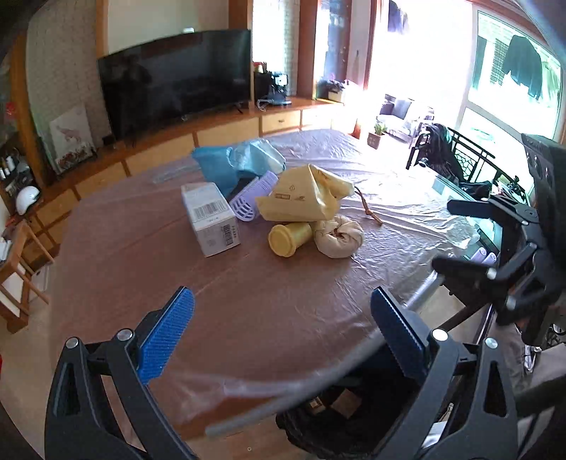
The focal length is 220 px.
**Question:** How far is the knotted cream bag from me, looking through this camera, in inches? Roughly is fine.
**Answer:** 9

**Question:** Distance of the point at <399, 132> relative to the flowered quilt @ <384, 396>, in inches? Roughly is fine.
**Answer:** Flowered quilt not found

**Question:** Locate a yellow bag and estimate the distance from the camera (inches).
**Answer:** <301, 198>, 8 in

